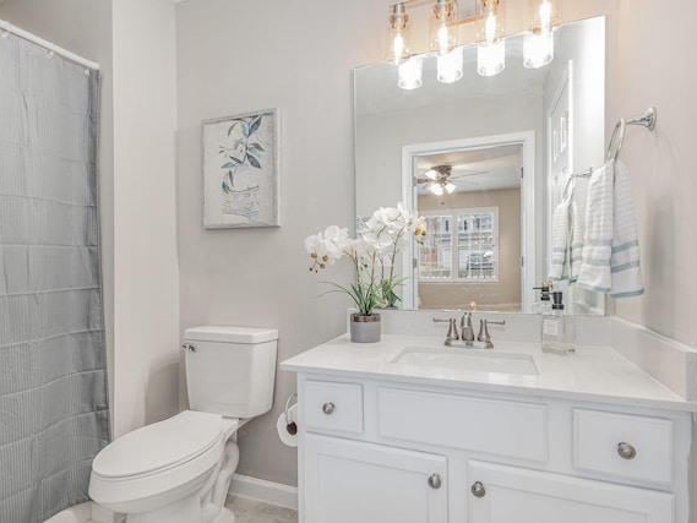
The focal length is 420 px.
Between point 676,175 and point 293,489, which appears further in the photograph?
point 293,489

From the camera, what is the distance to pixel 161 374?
206 centimetres

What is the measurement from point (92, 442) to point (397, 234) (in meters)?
1.57

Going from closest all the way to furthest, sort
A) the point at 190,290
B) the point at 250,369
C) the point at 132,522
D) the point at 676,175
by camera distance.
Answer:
the point at 676,175, the point at 132,522, the point at 250,369, the point at 190,290

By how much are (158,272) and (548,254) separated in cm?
175

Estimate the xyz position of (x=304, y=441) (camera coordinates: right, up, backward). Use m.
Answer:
(-0.14, -0.56, -1.29)

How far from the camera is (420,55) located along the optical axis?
5.61 ft

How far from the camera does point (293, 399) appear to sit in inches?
67.1

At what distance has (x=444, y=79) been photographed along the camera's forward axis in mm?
1696

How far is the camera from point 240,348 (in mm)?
1808

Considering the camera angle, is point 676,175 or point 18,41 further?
point 18,41

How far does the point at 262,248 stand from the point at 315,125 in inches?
24.4

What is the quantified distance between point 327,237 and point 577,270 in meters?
0.89

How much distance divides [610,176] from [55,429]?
213 cm

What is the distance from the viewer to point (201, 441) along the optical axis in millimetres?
1544

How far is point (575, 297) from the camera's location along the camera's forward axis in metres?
1.51

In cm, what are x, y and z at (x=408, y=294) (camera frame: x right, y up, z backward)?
(25, -14, -174)

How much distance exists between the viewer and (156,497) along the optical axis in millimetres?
1341

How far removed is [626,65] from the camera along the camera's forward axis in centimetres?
137

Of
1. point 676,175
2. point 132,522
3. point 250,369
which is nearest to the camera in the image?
point 676,175

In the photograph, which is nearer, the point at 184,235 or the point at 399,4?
the point at 399,4

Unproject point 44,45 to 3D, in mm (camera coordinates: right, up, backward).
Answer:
(-1211, 859, -1624)

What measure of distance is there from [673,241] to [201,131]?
1.99m
